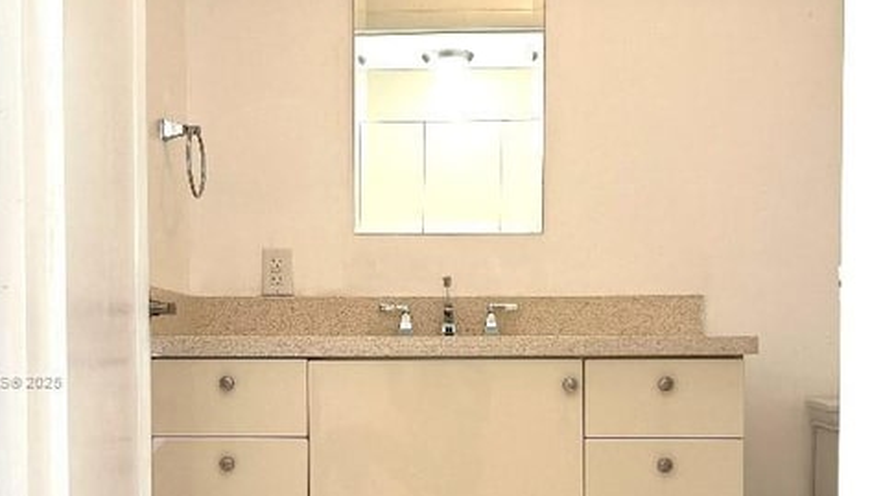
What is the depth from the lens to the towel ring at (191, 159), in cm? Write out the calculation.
Opposite edges: (161, 118), (204, 194)
Actual size across the view ≈ 19.1 cm
Apparent size = √((204 − 161)² + (194 − 118)²) = 87 px
Focal length ≈ 1300 px
Distance from the camera = focal length × actual size / apparent size = 1300 × 19.1 / 87 = 285.4 cm
